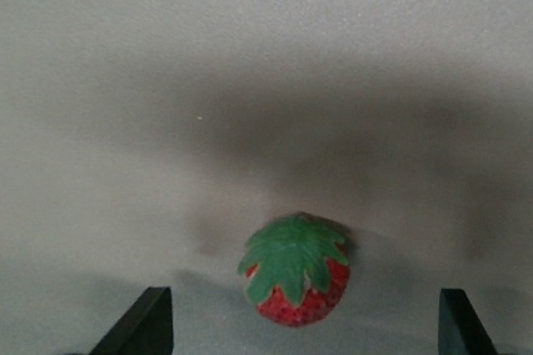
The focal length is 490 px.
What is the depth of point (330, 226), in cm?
15.3
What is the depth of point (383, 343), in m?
0.16
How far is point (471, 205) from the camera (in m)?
0.15
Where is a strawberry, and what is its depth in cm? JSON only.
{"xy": [295, 264], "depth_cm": 13.7}
